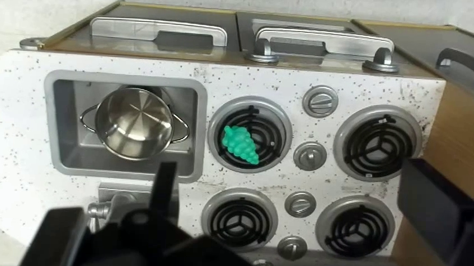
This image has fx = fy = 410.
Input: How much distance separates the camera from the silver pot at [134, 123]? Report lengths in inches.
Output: Around 27.5 in.
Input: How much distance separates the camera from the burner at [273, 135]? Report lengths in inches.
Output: Around 24.9 in.
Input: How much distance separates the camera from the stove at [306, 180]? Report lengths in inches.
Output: Around 26.5 in.
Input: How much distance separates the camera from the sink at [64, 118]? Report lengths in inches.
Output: Around 26.6 in.
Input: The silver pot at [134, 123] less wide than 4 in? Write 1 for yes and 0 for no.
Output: 0
